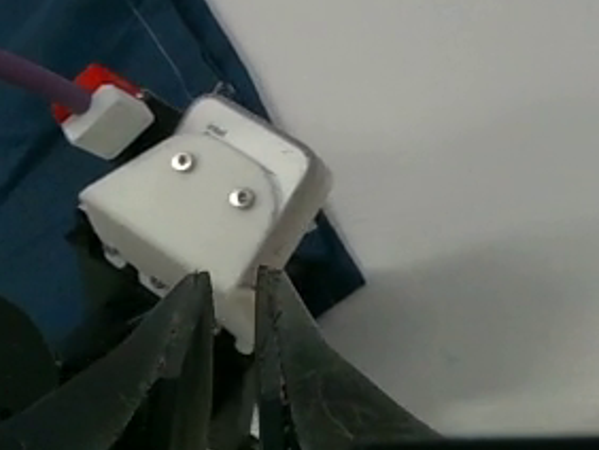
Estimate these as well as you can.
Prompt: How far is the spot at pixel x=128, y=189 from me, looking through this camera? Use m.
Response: 0.221 metres

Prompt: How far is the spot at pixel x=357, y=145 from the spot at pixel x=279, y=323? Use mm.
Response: 287 millimetres

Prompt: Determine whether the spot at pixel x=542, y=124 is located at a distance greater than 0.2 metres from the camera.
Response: yes

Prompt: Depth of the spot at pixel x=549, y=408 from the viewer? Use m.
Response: 0.333 metres

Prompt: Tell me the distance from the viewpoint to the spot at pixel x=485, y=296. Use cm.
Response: 35.4 centimetres

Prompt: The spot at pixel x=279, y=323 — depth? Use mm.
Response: 114 millimetres

